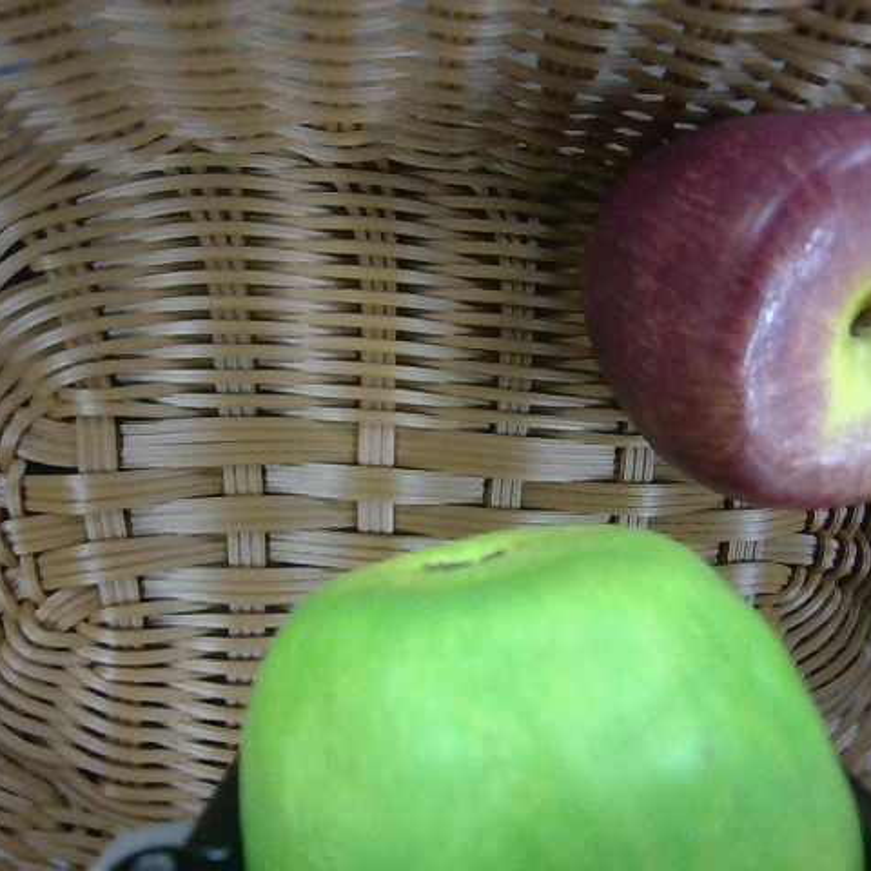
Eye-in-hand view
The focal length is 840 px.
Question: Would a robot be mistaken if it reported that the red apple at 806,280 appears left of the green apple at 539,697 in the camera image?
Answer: Yes

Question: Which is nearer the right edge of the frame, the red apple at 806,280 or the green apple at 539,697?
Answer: The red apple

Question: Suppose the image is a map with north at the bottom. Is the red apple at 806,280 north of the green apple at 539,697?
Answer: No

